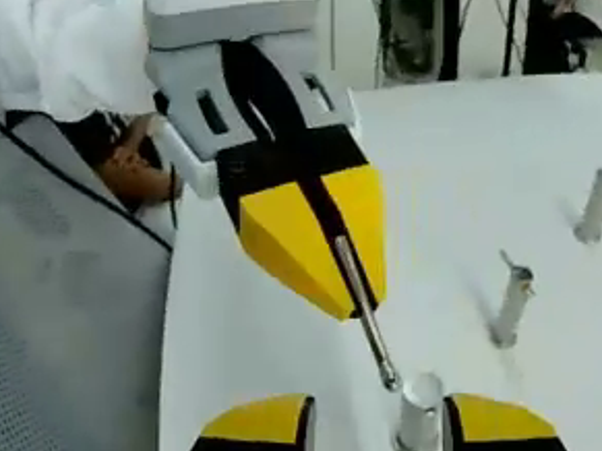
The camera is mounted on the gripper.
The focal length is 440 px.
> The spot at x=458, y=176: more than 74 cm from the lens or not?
No
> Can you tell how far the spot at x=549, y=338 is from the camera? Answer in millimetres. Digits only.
252
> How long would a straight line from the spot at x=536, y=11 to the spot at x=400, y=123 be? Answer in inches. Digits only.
81.4
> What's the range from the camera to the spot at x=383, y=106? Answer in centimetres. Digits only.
54.9
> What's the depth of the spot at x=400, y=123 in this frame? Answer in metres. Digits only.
0.508
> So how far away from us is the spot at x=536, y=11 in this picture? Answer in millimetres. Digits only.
1904
